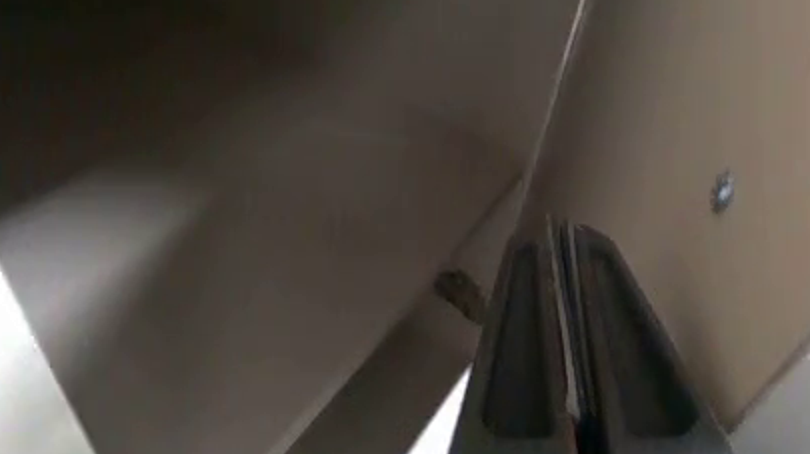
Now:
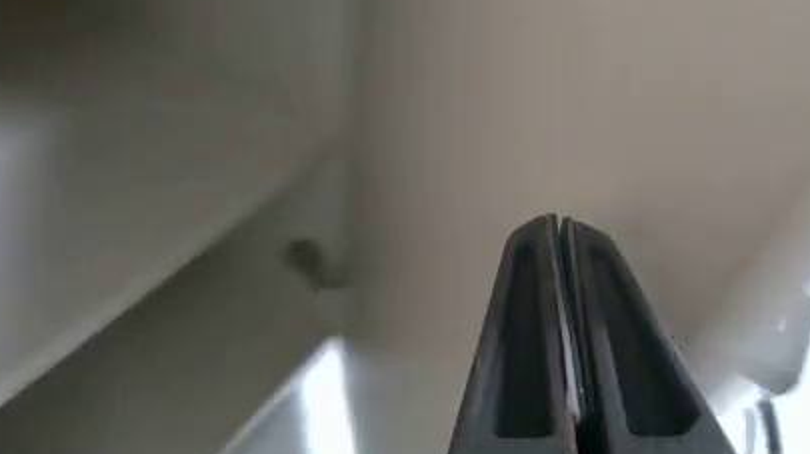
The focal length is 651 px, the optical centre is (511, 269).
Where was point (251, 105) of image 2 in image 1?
[424, 138]
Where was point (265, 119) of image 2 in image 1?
[441, 151]
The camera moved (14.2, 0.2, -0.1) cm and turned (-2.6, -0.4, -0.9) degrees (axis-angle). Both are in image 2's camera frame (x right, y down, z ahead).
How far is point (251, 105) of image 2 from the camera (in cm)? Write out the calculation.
In image 1: (424, 138)
Lens distortion: small
Corrected for the turn = (424, 138) rotated by (2.6, 0.4, 0.9) degrees = (430, 106)
Parallax in x = 430 − 251 = 179 px
Pixels from centre = 430 − 511 = -81 px
Depth = (focal length × move right − pixels from centre × move ahead) ÷ parallax = (651 × 14.2 − (-81) × (-0.1)) ÷ 179 = (9244.2 − 8.1) ÷ 179 = 9236.1 ÷ 179 = 51.6 cm
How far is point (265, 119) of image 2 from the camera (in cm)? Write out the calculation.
In image 1: (441, 151)
Lens distortion: small
Corrected for the turn = (441, 151) rotated by (2.6, 0.4, 0.9) degrees = (447, 119)
Parallax in x = 447 − 265 = 182 px
Pixels from centre = 447 − 511 = -64 px
Depth = (focal length × move right − pixels from centre × move ahead) ÷ parallax = (651 × 14.2 − (-64) × (-0.1)) ÷ 182 = (9244.2 − 6.4) ÷ 182 = 9237.8 ÷ 182 = 50.8 cm
